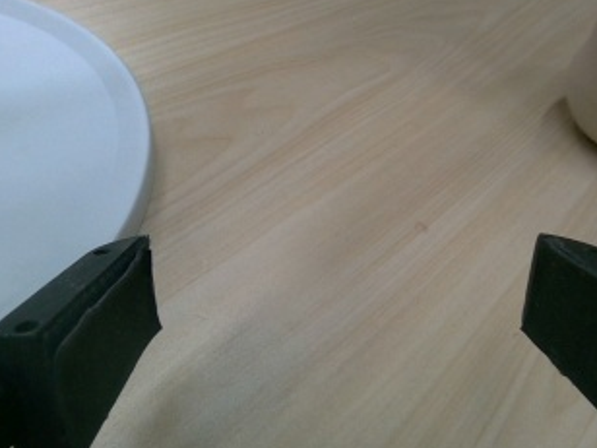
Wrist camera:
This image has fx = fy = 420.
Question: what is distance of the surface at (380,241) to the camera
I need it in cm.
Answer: 17 cm

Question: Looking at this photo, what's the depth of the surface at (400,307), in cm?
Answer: 16 cm

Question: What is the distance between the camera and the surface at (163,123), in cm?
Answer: 19 cm

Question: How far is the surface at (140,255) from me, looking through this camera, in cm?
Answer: 9 cm

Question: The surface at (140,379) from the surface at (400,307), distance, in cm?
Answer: 9 cm

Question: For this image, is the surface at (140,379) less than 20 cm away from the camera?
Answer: yes

